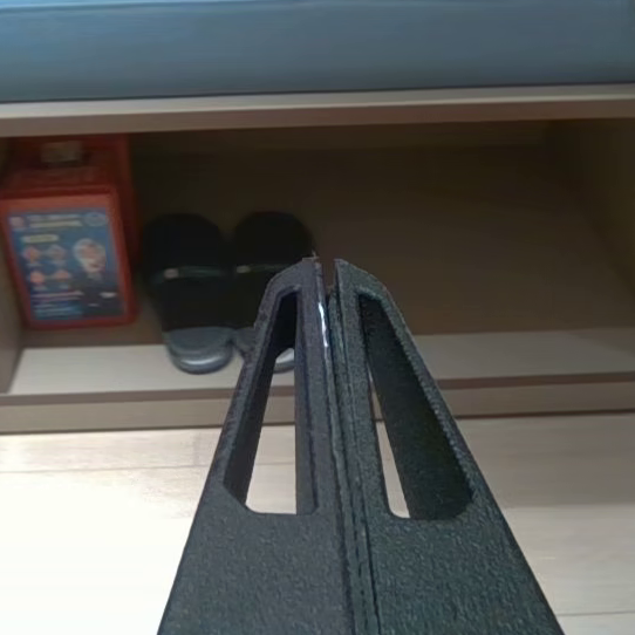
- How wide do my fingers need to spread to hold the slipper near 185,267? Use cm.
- Somewhere near 9.9 centimeters.
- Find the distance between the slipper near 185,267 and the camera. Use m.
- The depth is 0.975 meters.
